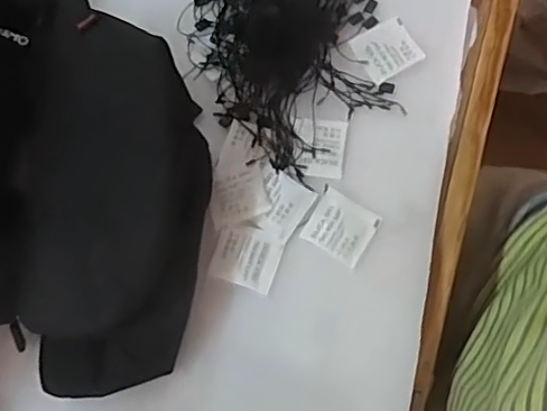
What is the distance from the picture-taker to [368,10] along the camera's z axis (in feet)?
1.53

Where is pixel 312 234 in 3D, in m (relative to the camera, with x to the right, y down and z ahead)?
(0.025, 0.019, 0.424)

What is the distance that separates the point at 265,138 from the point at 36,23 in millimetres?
172

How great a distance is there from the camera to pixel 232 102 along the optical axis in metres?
0.45

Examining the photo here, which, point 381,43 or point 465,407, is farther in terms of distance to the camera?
point 381,43

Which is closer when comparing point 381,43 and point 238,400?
point 238,400

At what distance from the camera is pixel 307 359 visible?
0.42 meters

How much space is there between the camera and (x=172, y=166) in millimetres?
434

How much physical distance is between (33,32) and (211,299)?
214 millimetres

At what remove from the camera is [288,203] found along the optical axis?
43.2cm

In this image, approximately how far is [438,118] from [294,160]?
0.10 metres

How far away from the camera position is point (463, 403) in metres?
0.41

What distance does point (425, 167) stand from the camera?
43.7 centimetres

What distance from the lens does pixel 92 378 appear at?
1.319 feet

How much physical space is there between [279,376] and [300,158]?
0.14 metres

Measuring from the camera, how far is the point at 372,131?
445mm

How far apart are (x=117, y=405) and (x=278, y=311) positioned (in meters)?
0.12

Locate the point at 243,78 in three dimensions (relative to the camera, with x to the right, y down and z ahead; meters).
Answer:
(-0.020, -0.088, 0.446)

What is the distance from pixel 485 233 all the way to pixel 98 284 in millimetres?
282

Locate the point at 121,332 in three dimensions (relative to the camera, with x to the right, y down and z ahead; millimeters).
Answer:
(-94, 79, 408)

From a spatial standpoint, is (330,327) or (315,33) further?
(315,33)
